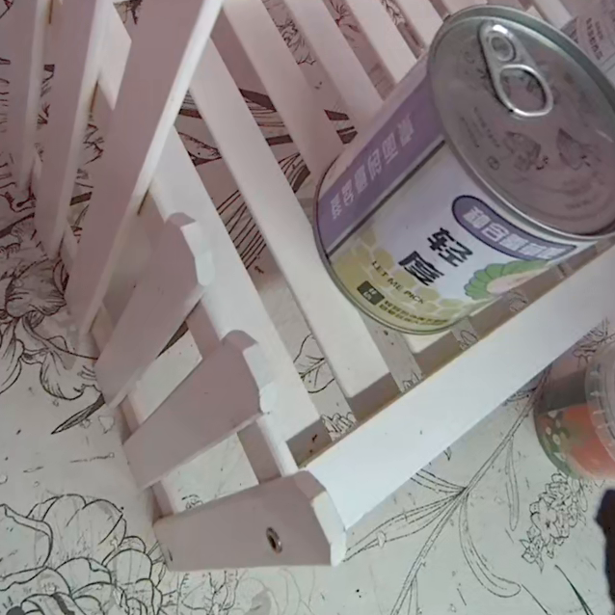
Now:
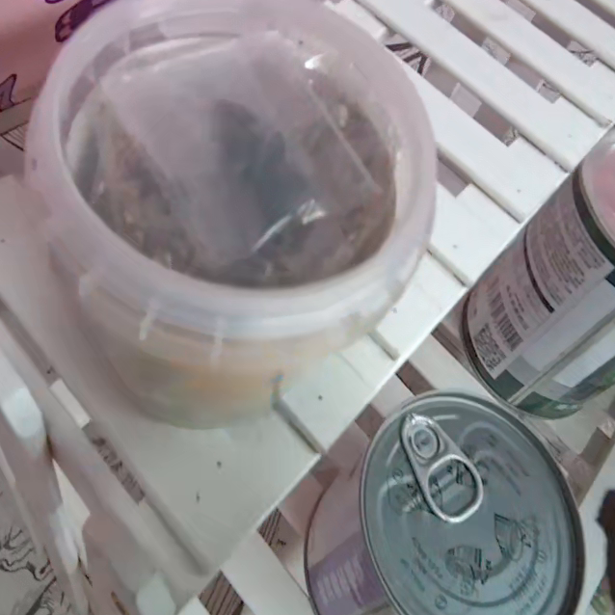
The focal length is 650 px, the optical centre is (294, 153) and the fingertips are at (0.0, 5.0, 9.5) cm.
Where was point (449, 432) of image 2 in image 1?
[528, 50]
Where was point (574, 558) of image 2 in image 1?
out of view
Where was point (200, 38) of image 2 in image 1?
out of view
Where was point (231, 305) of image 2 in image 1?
out of view
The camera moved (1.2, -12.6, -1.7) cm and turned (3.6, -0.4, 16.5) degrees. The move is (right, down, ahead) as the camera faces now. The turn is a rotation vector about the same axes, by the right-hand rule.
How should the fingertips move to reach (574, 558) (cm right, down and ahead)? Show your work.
Match in image 1: out of view, so can't triangulate
Depth: about 20.6 cm
Right of the camera: about 8.9 cm
Down from the camera: about 12.1 cm
Offset = (right, down, depth) - fingertips = (8.9, 12.1, 20.6) - (0.0, 5.0, 9.5) = (8.9, 7.1, 11.1) cm
Between the fingers? no
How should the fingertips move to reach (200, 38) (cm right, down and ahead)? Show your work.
Match in image 1: out of view, so can't triangulate
Depth: about 12.0 cm
Right of the camera = (x - centre x) * depth / focal length = (200 - 294) * 12.0 / 650 = -1.7 cm
Down from the camera = (y - centre y) * depth / focal length = (38 - 153) * 12.0 / 650 = -2.1 cm
Offset = (right, down, depth) - fingertips = (-1.7, -2.1, 12.0) - (0.0, 5.0, 9.5) = (-1.7, -7.1, 2.5) cm
Between the fingers? no
